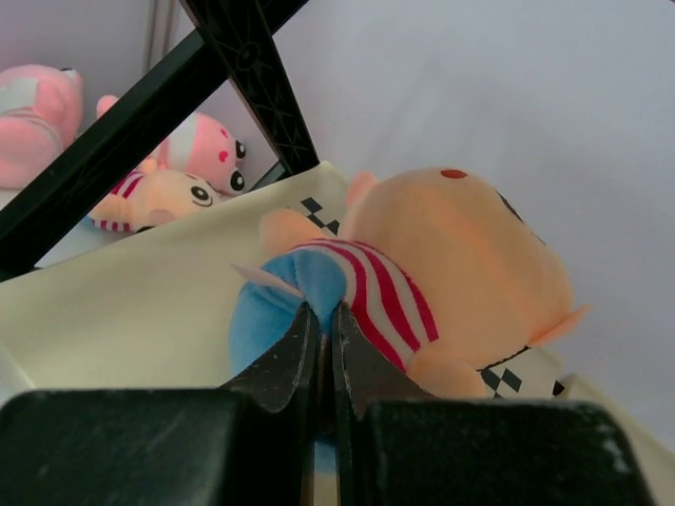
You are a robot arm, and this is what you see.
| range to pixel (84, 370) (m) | 0.151 |
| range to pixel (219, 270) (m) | 0.206 |
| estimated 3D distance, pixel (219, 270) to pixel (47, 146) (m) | 0.368 |
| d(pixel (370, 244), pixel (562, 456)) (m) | 0.159 |
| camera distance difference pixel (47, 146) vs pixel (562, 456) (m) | 0.410 |
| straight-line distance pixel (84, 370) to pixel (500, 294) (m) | 0.175 |
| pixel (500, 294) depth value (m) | 0.192 |
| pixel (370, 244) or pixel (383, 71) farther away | pixel (383, 71) |
